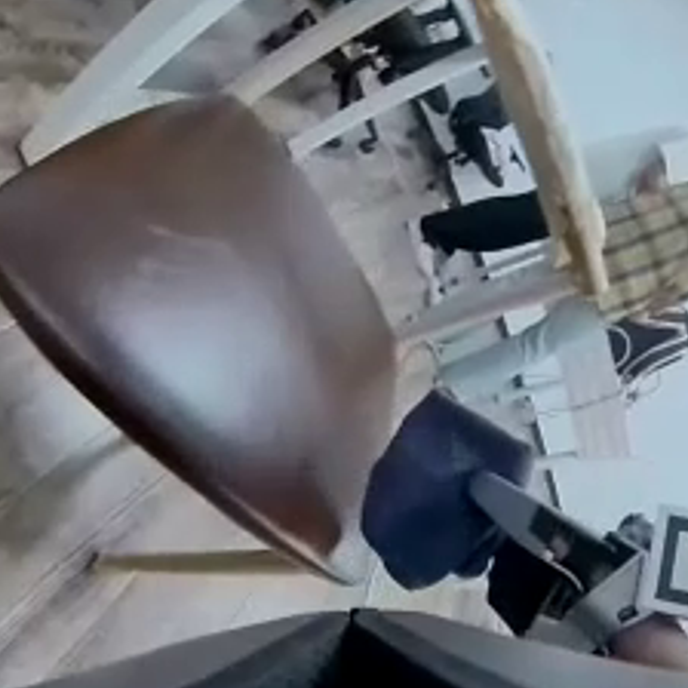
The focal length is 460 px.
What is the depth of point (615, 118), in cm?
277.8
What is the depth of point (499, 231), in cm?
222.2
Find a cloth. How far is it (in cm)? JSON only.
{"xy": [440, 489], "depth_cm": 33.4}
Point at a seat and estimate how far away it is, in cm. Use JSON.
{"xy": [191, 327], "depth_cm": 28.6}
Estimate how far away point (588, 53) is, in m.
2.640
